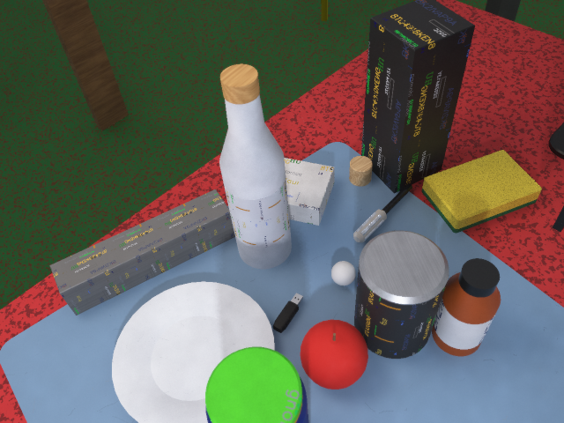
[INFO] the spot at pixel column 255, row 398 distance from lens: 34.4 cm
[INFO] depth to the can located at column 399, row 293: 42.5 cm
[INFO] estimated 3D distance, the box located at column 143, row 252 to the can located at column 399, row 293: 26.8 cm
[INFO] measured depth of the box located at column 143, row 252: 54.8 cm
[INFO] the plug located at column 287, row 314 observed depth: 53.1 cm
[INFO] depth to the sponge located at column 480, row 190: 59.8 cm
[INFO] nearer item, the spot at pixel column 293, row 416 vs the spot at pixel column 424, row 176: the spot at pixel column 293, row 416
